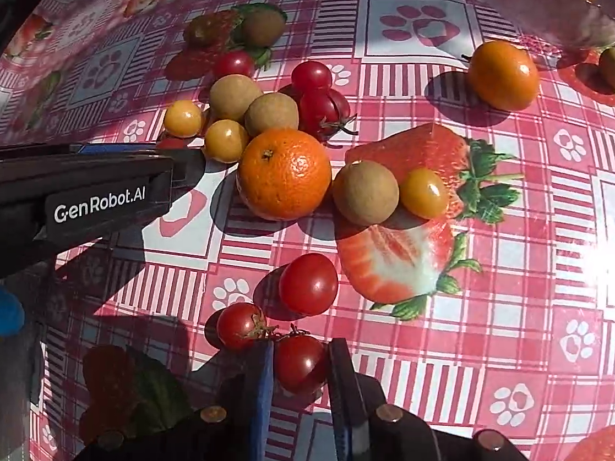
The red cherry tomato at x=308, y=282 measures 22 millimeters across.
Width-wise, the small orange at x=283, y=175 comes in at 36 millimeters.
